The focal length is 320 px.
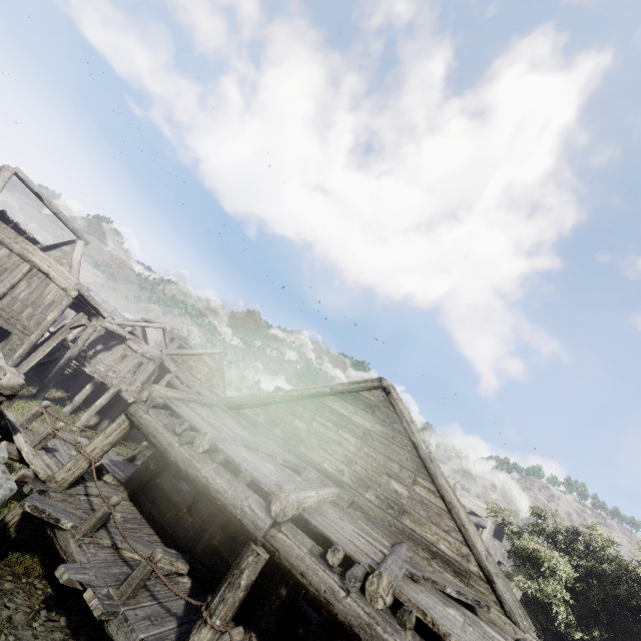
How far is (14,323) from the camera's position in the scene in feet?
50.8

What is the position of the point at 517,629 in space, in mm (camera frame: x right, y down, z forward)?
(3437, 5396, 5598)

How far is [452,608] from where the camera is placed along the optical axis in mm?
5305

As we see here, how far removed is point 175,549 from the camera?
7414mm

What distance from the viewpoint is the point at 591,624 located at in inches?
508

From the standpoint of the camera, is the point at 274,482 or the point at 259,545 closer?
the point at 259,545

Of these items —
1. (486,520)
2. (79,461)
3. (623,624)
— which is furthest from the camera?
(486,520)

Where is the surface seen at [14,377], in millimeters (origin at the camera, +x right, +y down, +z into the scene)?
(-6172, 1141, 6465)

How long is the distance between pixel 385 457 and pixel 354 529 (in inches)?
82.4

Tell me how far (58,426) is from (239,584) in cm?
590

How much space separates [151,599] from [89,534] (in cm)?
168

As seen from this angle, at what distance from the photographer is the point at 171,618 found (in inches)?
214

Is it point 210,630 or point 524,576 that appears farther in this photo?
point 524,576

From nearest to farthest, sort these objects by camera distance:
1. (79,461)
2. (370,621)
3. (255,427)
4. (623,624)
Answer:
(370,621) < (79,461) < (255,427) < (623,624)

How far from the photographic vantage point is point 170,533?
25.1 ft

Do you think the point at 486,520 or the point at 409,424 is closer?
the point at 409,424

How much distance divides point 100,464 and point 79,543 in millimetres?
3808

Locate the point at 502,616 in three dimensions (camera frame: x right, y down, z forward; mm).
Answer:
(3264, 5313, 5754)

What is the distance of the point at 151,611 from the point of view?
209 inches

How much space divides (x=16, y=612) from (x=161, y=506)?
9.44 ft

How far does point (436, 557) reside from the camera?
6504 millimetres

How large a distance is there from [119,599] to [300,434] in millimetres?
4734

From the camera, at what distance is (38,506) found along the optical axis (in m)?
5.82
